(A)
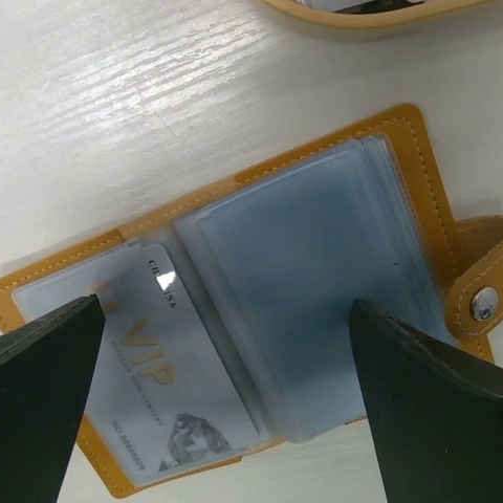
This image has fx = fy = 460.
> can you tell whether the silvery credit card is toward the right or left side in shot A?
Left
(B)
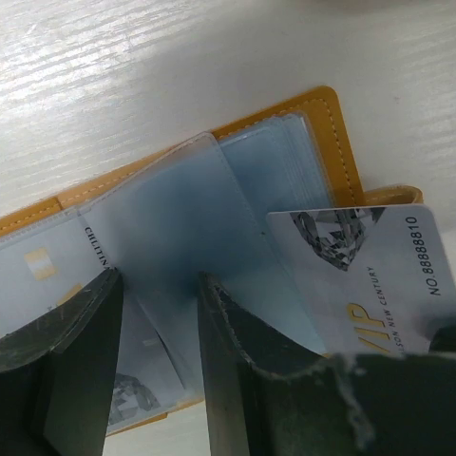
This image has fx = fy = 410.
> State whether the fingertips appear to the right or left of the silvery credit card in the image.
Left
